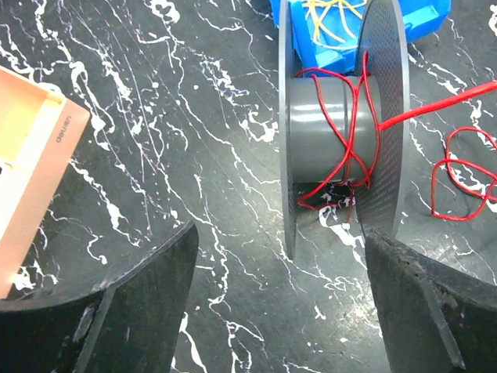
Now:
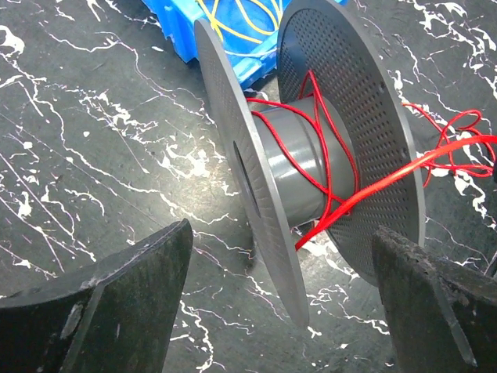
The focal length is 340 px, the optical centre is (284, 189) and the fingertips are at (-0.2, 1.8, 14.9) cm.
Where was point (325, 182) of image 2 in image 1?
[349, 141]
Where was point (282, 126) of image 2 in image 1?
[328, 90]
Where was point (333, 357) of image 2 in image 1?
[330, 346]
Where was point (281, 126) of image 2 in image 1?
[327, 90]
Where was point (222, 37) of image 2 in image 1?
[319, 34]
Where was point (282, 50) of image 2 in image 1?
[359, 48]
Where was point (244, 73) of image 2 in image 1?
[325, 60]
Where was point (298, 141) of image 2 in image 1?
[336, 102]
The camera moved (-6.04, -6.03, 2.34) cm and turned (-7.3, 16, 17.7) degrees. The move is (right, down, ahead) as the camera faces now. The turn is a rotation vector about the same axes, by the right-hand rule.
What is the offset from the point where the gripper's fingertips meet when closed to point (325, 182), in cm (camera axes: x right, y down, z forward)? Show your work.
Same point in image 1: (349, 141)
Lens distortion: small
With the camera's turn undone = (349, 141) rotated by (7.3, -16, -17.7) degrees = (230, 93)
Disparity in x = 230 - 325 = -95 px
Pixels from centre = 230 - 284 = -54 px
Depth = (focal length × move right - pixels from centre × move ahead) / disparity = (340 × (-6.04) - (-54) × 2.34) / (-95) = (-2053.6 - (-126.36)) / (-95) = -1927.24 / (-95) = 20.3 cm
Right of the camera = (x - centre x) × depth / focal length = (325 - 284) × 20.3 / 340 = 2.4 cm
Down from the camera = (y - centre y) × depth / focal length = (182 - 189) × 20.3 / 340 = -0.4 cm
From the fingertips = (right, down, depth) - fingertips = (2.4, -0.4, 20.3) - (-0.2, 1.8, 14.9) = (2.6, -2.2, 5.4) cm
Would the fingertips close on that exact spot? no
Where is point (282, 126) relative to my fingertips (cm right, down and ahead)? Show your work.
Same point in image 1: (328, 90)
Lens distortion: small
With the camera's turn undone = (328, 90) rotated by (7.3, -16, -17.7) degrees = (192, 45)
Disparity in x = 192 - 282 = -90 px
Pixels from centre = 192 - 284 = -92 px
Depth = (focal length × move right - pixels from centre × move ahead) / disparity = (340 × (-6.04) - (-92) × 2.34) / (-90) = (-2053.6 - (-215.28)) / (-90) = -1838.32 / (-90) = 20.4 cm
Right of the camera = (x - centre x) × depth / focal length = (282 - 284) × 20.4 / 340 = -0.1 cm
Down from the camera = (y - centre y) × depth / focal length = (126 - 189) × 20.4 / 340 = -3.8 cm
From the fingertips = (right, down, depth) - fingertips = (-0.1, -3.8, 20.4) - (-0.2, 1.8, 14.9) = (0.1, -5.6, 5.5) cm
Would the fingertips close on that exact spot? no
